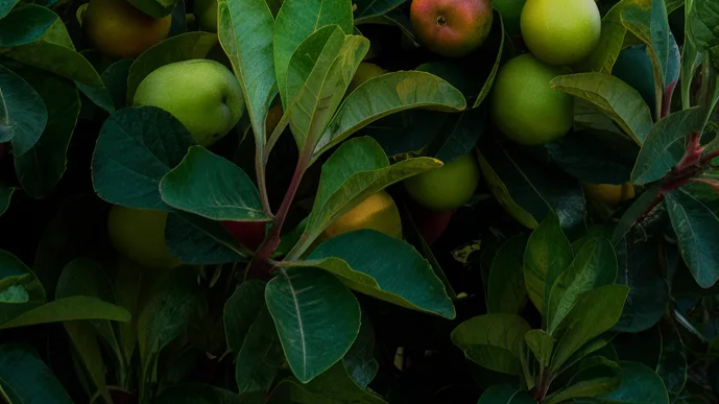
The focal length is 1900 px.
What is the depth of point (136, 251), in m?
1.42
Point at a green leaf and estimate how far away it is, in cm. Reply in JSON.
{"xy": [246, 38], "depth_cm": 135.8}
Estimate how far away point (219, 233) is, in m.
1.37
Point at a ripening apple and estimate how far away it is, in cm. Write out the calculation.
Pixel: (194, 97)
Edge pixels: (144, 79), (241, 113)
Size in pixels = √((241 - 144)² + (113 - 79)²) = 103 px
Actual size ≈ 7.6 cm
Depth = focal length · actual size / size in pixels = 1900 · 7.6 / 103 = 140.2 cm
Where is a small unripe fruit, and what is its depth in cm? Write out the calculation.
Pixel: (530, 102)
Edge pixels: (507, 61), (551, 141)
Size in pixels = √((551 - 507)² + (141 - 61)²) = 91 px
Actual size ≈ 7.0 cm
Depth = focal length · actual size / size in pixels = 1900 · 7.0 / 91 = 146.2 cm
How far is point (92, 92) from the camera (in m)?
1.41
